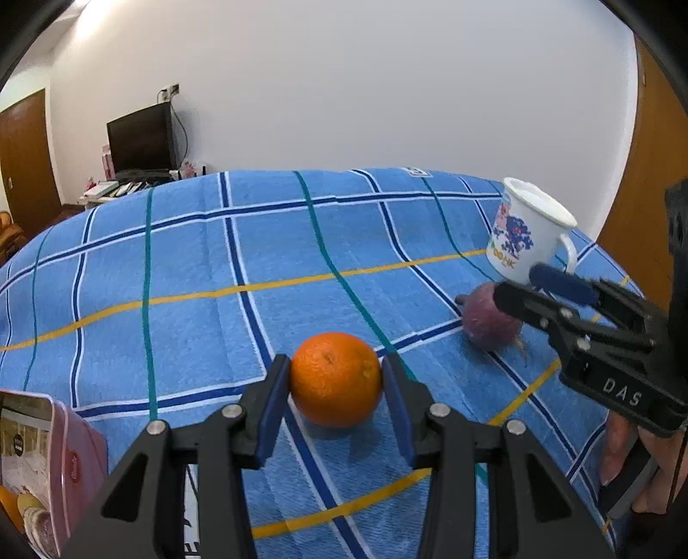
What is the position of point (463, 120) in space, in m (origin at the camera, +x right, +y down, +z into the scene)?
(0.520, -0.715, 0.816)

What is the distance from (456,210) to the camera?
11.26 inches

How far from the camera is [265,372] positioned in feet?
0.48

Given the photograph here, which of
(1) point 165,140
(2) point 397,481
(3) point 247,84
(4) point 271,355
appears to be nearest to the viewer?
(2) point 397,481

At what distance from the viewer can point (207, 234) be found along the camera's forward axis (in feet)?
0.66

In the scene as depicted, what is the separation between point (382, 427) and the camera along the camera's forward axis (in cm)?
12.8

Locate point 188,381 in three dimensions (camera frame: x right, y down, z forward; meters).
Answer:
(-0.088, 0.052, 0.133)

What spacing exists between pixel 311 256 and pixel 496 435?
7.46 inches

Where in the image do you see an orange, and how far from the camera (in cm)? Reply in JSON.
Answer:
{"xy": [337, 378], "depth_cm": 10.0}

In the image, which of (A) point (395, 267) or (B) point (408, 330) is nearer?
(B) point (408, 330)

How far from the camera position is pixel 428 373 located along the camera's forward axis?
0.504 ft

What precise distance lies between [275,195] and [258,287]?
0.09 metres

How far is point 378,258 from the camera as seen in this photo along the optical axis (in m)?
0.24

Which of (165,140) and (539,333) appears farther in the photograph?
(165,140)

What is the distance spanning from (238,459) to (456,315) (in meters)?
0.18

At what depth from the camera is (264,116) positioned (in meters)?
1.03

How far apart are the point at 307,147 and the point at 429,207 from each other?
41.05 inches

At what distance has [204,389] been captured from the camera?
0.13m
